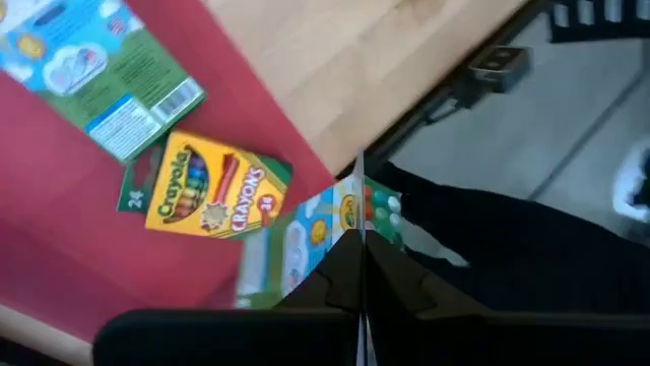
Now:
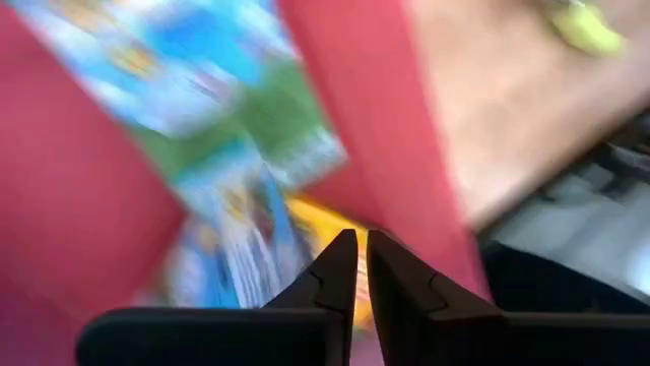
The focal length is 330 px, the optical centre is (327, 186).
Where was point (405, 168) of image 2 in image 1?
[281, 107]
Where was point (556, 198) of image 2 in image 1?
[434, 119]
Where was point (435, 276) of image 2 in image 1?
on the gripper
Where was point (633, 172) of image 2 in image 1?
[484, 84]
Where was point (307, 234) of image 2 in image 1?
[200, 163]
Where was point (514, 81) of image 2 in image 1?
[361, 25]
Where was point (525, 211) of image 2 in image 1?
[408, 132]
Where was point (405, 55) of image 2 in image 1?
[253, 18]
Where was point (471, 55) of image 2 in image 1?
[313, 10]
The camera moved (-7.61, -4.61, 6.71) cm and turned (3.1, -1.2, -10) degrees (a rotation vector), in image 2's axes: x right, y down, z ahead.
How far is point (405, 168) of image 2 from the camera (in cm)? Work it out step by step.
Same point in image 1: (281, 107)
Lens distortion: small
Corrected for the turn = (281, 107) rotated by (-3.1, 1.2, 10) degrees = (301, 120)
Parallax in x = 301 - 405 = -104 px
Pixels from centre = 301 - 327 = -26 px
Depth = (focal length * move right - pixels from centre * move ahead) / parallax = (330 * (-7.61) - (-26) * 6.71) / (-104) = (-2511.3 - (-174.46)) / (-104) = -2336.84 / (-104) = 22.5 cm
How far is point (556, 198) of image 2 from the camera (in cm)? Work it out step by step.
Same point in image 1: (434, 119)
Lens distortion: small
Corrected for the turn = (434, 119) rotated by (-3.1, 1.2, 10) degrees = (449, 157)
Parallax in x = 449 - 556 = -107 px
Pixels from centre = 449 - 327 = 122 px
Depth = (focal length * move right - pixels from centre * move ahead) / parallax = (330 * (-7.61) - 122 * 6.71) / (-107) = (-2511.3 - 818.62) / (-107) = -3329.92 / (-107) = 31.1 cm
